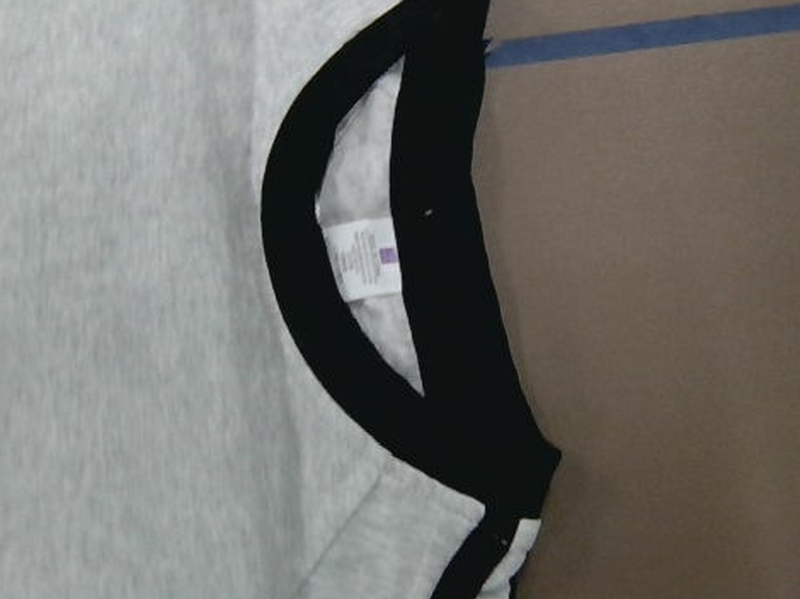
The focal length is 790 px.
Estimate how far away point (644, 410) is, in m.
0.240
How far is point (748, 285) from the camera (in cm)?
24.7
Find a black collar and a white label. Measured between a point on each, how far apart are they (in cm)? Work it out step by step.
Black collar: at (288, 210), depth ≈ 26.0 cm
White label: at (361, 266), depth ≈ 25.4 cm
Gap across the image ≈ 3.1 cm
Depth gap = 26.0 − 25.4 = 0.6 cm
Straight-line distance = √(gap across the image² + depth gap²) = √(3.1² + 0.6²) = 3.2 cm
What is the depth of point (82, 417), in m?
0.251
